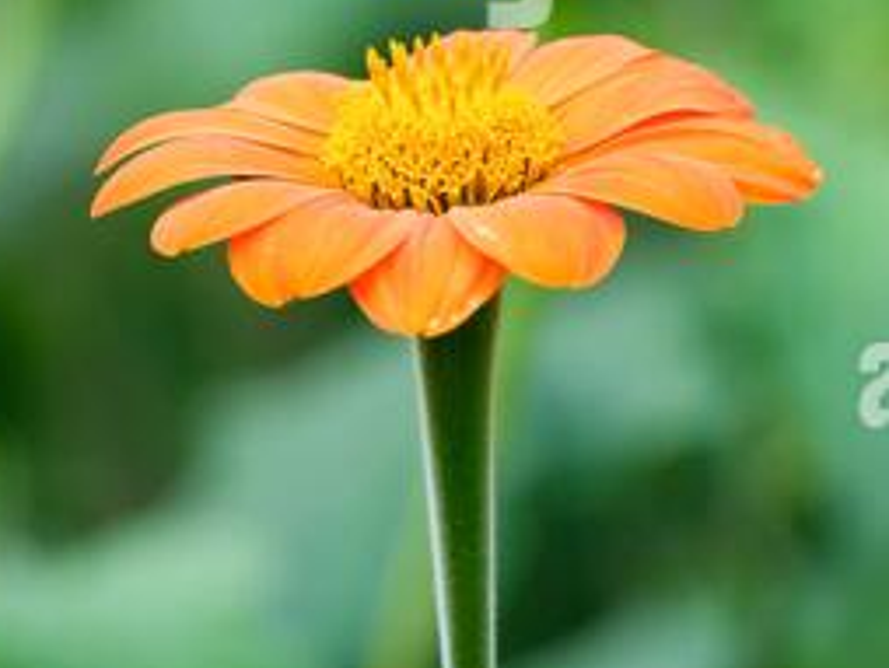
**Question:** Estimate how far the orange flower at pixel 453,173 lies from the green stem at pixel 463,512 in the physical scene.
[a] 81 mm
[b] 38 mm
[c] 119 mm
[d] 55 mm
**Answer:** [b]

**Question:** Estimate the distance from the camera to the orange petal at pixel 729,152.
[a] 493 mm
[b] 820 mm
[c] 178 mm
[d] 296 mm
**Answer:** [a]

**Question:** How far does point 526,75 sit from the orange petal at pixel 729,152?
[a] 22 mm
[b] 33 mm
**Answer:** [b]

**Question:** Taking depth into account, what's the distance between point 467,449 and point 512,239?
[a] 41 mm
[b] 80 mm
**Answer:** [a]

